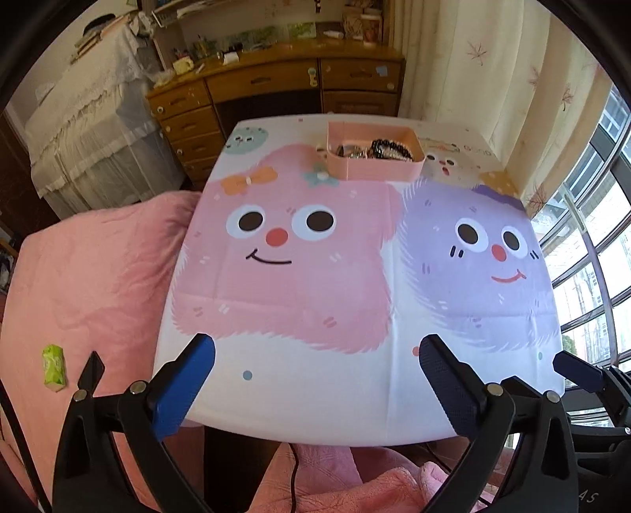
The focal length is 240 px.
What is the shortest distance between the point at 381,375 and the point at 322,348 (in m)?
0.081

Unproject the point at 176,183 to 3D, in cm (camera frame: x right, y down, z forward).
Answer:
(-85.3, -52.3, 127.3)

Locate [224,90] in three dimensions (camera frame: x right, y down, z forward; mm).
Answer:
(-391, -778, 805)

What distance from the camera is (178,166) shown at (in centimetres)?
123.5

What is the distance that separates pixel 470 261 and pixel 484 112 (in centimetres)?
45.6

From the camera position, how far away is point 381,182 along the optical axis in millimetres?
399

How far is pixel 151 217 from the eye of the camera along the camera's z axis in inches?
22.88

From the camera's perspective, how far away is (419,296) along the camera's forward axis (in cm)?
30.4

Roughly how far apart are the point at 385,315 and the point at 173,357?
0.986ft

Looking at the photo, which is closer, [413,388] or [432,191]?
[413,388]

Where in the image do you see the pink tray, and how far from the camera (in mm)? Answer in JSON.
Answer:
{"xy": [379, 168], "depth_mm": 376}

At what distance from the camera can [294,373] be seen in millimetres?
275

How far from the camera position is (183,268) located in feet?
1.160

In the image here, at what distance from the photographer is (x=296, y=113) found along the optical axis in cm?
94.7

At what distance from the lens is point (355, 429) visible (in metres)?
0.238

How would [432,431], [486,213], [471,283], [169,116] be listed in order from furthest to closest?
[169,116], [486,213], [471,283], [432,431]

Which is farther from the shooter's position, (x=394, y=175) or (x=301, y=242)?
(x=394, y=175)

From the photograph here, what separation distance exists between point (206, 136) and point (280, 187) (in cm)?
94.9
